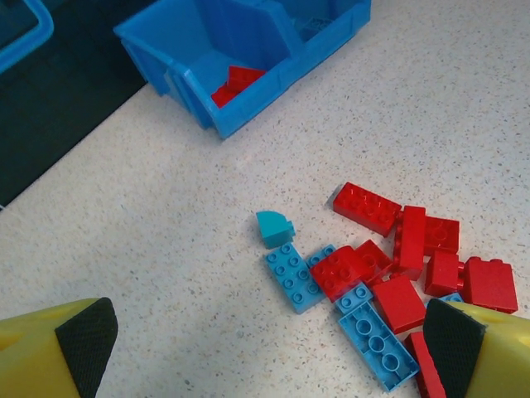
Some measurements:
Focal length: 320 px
To point the jaws dead-on at the blue lego @ (391, 362), how much should they move horizontally and vertically in the end effector's frame?
Options: left 10cm and up 16cm | left 10cm and down 16cm | right 10cm and up 16cm | right 10cm and down 16cm
right 10cm and down 16cm
Along the gripper's pointing direction, how far is the fingertip plane from the blue lego @ (391, 362)?
Options: 5cm | 21cm | 10cm
10cm
In the approach direction, what's the distance between the fingertips and the red lego @ (365, 207)?
Options: 14cm | 23cm
23cm
Is the blue brick @ (359, 294) less than 10cm from the gripper's fingertips?
Options: Yes | No
No
do i go right to grab the red lego @ (365, 207)?
Options: Yes | No
Yes
